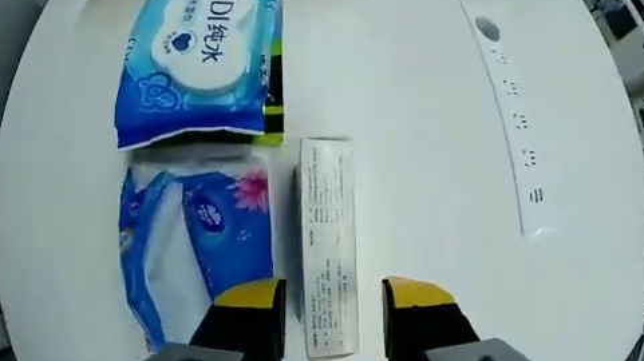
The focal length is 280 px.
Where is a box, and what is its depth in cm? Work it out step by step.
Location: (324, 174)
Endpoints: (301, 249), (355, 247)
Span in the image = √((355 − 301)² + (249 − 247)²) = 54 px
Physical span ≈ 2.7 cm
Depth = focal length × physical span / span in the image = 280 × 2.7 / 54 = 14.0 cm
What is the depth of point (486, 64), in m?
0.275
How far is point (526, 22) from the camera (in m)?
0.331
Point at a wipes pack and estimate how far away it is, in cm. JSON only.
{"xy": [200, 47], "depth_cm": 16.8}
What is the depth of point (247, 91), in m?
0.167
